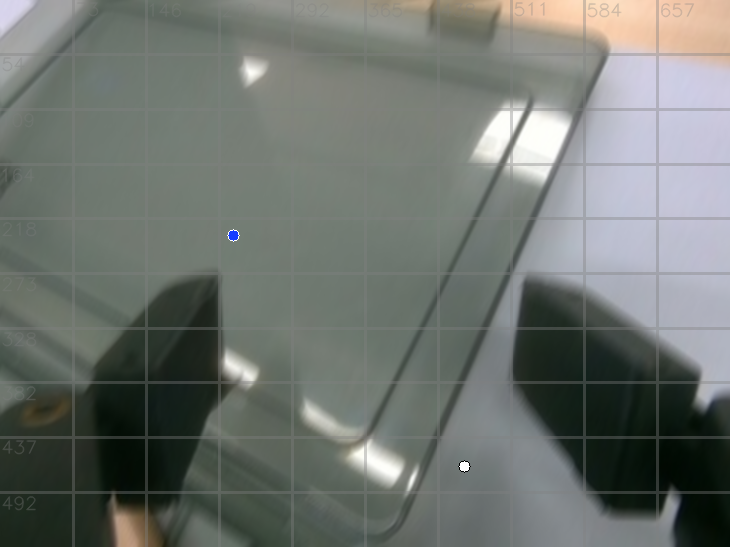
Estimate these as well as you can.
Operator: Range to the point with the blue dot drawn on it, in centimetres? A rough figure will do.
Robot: It's 15cm away.
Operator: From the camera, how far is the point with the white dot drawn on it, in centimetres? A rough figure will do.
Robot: Close to 12cm.
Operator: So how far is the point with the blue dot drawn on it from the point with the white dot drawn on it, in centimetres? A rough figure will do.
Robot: Roughly 9cm.
